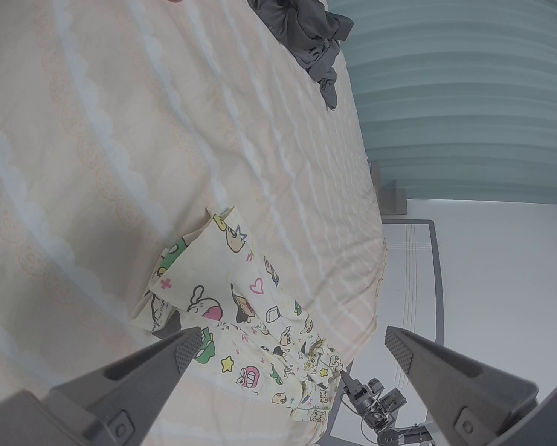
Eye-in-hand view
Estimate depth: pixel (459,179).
It's about 46.0 in away.
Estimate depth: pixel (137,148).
It's about 5.5 in away.
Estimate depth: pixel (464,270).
It's about 33.3 in away.
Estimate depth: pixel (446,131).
It's about 38.7 in away.
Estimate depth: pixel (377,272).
It's about 29.5 in away.
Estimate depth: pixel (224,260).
It's about 6.3 in away.
